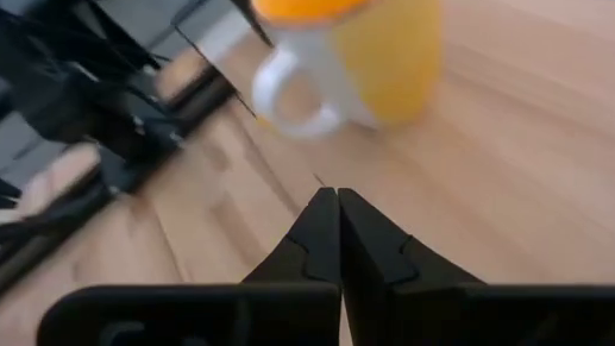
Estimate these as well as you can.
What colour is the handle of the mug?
White
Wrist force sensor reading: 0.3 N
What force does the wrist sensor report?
0.3 N
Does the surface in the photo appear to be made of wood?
Yes, it does
How far to go forward till I'm level with the orange cup at pixel column 356, row 16?
73 millimetres
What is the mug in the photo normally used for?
Holding drinks
